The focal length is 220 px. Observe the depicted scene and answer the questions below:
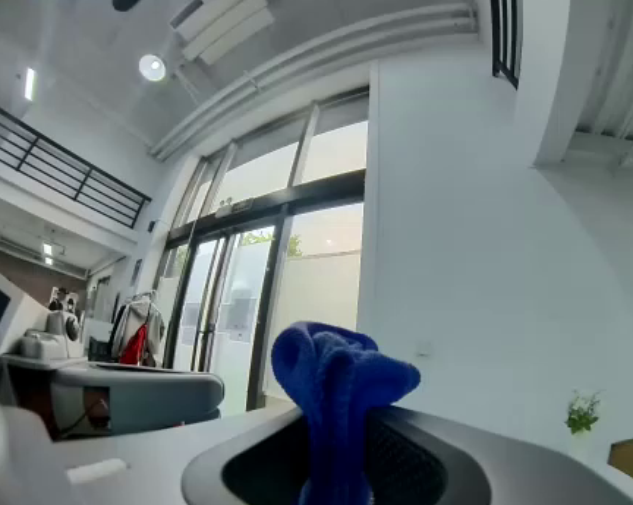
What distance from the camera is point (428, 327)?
98.1cm

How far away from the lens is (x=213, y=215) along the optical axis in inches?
116.10

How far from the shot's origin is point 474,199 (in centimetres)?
113.3

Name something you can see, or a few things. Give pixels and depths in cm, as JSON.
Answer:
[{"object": "cloth", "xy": [330, 429], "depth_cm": 7.7}]

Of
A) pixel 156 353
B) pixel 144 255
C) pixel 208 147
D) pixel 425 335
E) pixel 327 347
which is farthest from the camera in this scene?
pixel 208 147

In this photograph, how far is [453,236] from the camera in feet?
3.640

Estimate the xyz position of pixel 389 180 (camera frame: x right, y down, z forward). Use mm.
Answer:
(491, -510, 1484)

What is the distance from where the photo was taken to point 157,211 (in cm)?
367.4

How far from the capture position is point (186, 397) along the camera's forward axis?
10.9 centimetres

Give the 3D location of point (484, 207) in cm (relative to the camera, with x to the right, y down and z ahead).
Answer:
(95.5, -30.0, 108.4)

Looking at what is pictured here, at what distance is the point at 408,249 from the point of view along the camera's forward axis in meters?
1.210

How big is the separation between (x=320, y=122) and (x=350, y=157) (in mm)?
1100

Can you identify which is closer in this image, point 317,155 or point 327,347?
point 327,347

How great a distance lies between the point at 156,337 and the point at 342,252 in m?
2.584

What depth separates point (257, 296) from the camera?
2059mm

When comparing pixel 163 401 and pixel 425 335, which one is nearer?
pixel 163 401

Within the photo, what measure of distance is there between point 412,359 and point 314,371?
3.586ft

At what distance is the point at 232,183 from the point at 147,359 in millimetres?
2660
